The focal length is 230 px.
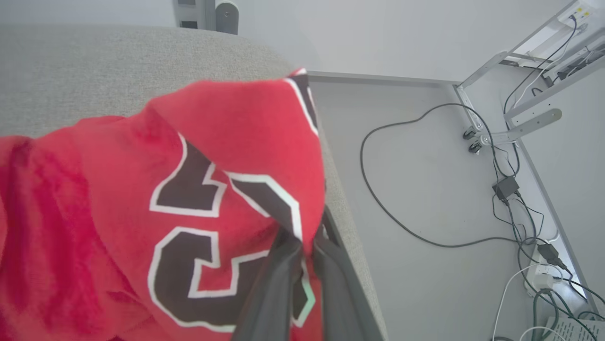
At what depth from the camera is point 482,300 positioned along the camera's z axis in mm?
624

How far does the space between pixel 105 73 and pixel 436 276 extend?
781 millimetres

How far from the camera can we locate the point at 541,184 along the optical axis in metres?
0.841

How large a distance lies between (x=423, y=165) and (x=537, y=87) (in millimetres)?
924

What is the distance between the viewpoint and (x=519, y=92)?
102.8 centimetres

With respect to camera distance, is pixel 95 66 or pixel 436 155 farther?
pixel 436 155

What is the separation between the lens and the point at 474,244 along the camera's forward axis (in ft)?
2.235

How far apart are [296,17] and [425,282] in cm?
73.1

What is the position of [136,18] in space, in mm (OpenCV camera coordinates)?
(-271, -249, 365)

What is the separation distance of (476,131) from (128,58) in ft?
3.197

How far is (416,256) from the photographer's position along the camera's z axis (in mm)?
619

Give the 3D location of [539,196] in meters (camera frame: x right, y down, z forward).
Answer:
(0.891, 0.099, 0.827)

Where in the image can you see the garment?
(118,213)

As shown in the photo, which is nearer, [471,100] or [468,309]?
[468,309]

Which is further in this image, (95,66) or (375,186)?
(375,186)

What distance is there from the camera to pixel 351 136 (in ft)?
2.308

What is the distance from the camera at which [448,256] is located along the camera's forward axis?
644mm

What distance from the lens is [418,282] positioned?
23.44 inches
